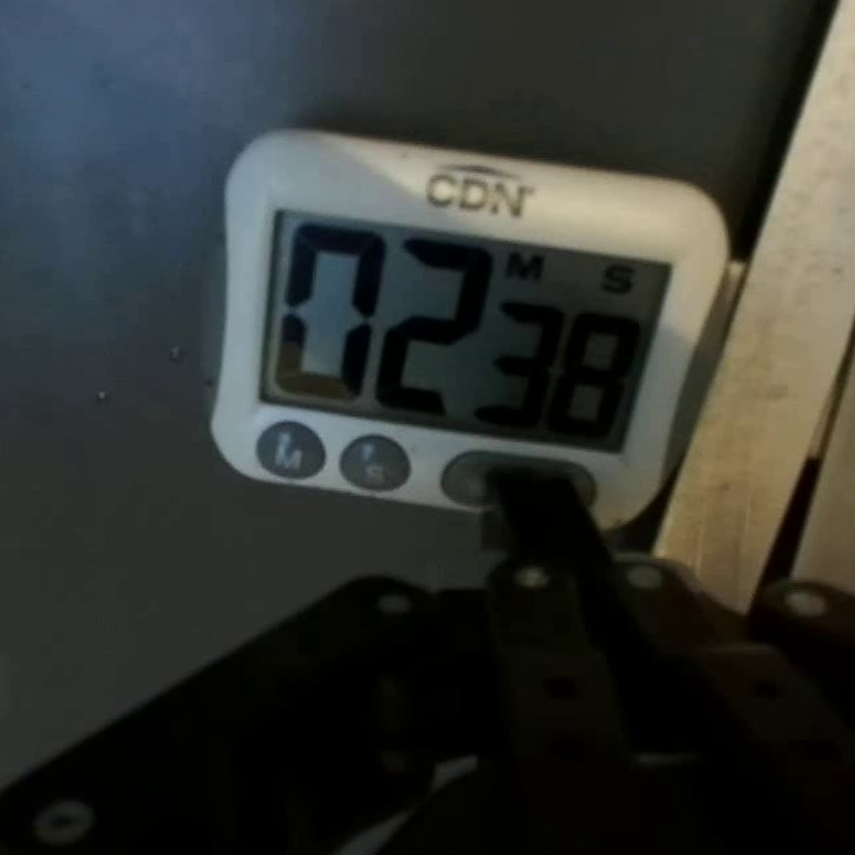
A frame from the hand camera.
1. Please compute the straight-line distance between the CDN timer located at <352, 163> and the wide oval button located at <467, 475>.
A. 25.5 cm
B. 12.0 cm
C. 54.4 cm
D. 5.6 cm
D.
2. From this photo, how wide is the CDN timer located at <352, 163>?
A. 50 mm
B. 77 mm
B.
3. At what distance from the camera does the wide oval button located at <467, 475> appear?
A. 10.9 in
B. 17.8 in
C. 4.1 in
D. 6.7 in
D.
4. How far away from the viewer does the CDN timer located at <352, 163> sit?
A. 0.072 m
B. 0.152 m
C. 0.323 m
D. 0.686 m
B.
